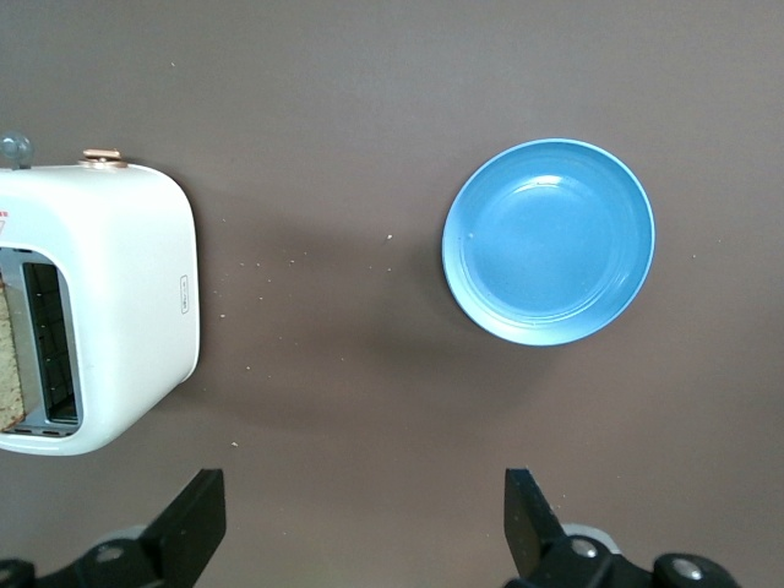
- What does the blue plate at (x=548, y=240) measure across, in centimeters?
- about 19.9 centimeters
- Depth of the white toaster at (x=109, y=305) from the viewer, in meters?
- about 0.349 meters
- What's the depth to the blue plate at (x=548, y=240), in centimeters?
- about 46.6 centimeters
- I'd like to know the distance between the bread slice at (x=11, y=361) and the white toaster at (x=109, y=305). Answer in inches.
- about 3.4 inches
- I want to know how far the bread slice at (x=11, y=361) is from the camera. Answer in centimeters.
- about 35.3 centimeters
